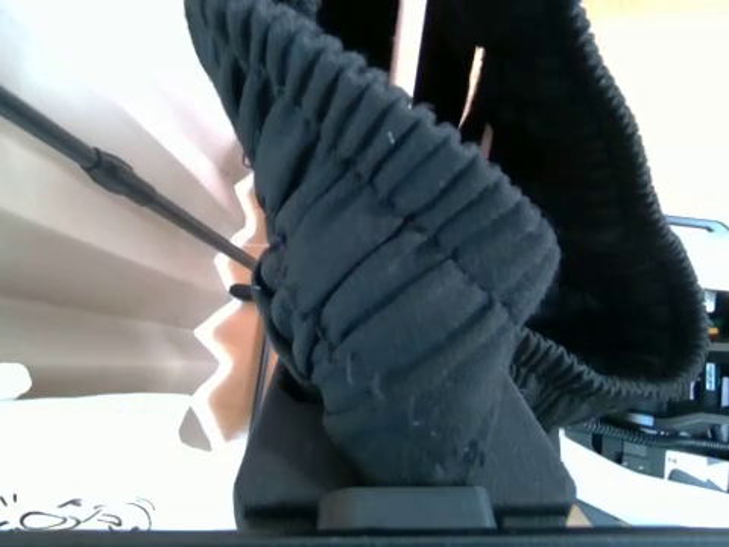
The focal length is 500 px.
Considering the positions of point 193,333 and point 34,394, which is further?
point 193,333

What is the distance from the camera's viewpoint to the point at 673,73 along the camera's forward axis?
1190 mm

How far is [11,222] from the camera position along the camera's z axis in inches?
23.74

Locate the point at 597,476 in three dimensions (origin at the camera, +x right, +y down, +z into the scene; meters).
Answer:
(0.384, 0.335, 0.829)

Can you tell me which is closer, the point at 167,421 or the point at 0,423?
the point at 0,423

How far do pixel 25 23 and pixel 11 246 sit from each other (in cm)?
28.4

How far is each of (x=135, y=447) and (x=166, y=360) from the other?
29.3 cm

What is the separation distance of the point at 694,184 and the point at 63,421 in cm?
129.6

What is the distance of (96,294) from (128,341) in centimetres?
11.6

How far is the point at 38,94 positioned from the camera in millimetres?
630

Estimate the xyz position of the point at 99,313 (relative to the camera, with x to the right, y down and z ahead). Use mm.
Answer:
(-480, 73, 863)

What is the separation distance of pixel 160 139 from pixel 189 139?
0.286ft

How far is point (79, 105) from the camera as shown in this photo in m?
0.703

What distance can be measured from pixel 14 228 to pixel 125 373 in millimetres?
310

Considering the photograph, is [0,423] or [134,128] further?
[134,128]

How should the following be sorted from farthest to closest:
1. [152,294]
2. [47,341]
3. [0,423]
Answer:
[152,294] > [47,341] > [0,423]

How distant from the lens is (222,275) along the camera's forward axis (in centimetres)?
122.7

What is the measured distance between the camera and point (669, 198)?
1.141 meters

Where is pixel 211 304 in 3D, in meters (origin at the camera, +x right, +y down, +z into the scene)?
(-0.374, 0.076, 1.190)

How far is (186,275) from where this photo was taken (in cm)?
104.3

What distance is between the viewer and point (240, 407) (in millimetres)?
1189

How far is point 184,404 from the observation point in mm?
927

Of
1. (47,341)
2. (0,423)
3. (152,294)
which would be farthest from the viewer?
(152,294)
